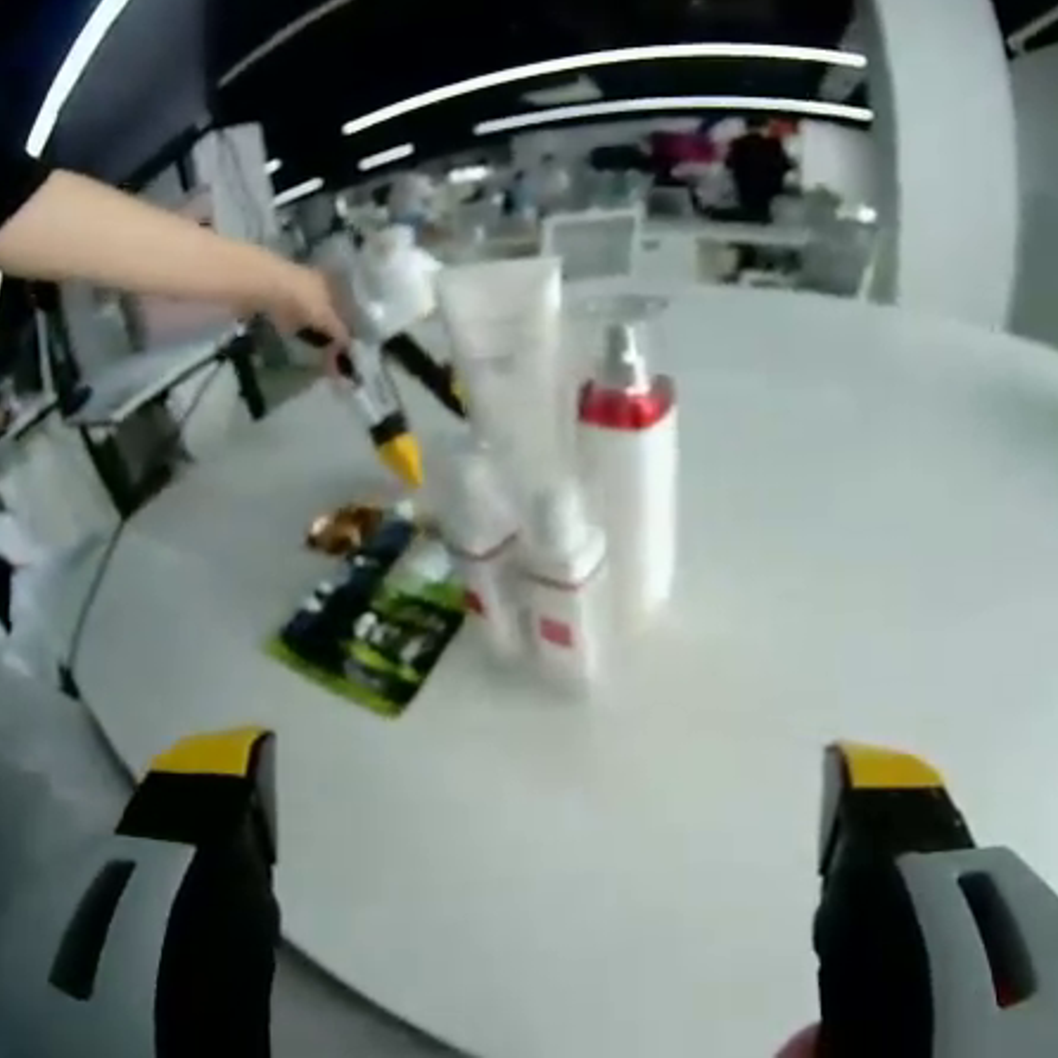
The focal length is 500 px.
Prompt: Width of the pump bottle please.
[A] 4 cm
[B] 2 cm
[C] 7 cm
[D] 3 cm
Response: [A]

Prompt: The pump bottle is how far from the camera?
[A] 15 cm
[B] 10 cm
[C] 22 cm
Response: [C]

